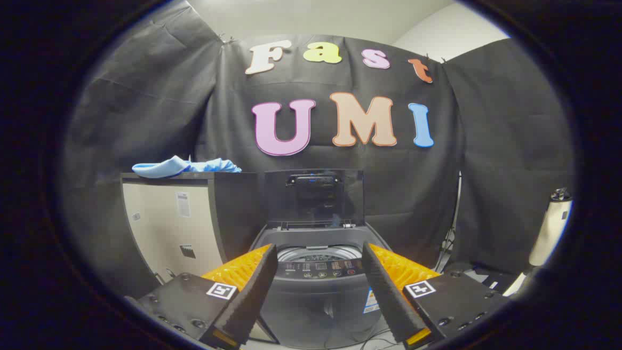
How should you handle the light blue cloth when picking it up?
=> Pinch a raised fold gently and lift it slowly so it doesn't snag.
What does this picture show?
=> It shows a wide-angle view of a gripper facing an open washing machine, with colourful letters on a black backdrop behind it.
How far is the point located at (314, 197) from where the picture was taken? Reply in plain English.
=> The point located at (314, 197) sits about 59 cm away.
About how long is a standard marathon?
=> A marathon is about 42.2 kilometres long.
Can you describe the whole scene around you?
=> A dark top-loading washing machine stands open in front of my gripper, next to a cabinet with a light blue cloth on top. Black fabric hangs behind them, with large colourful letters spelling "Fast UMI". The two gripper fingers with orange parts reach in from the bottom of the view.
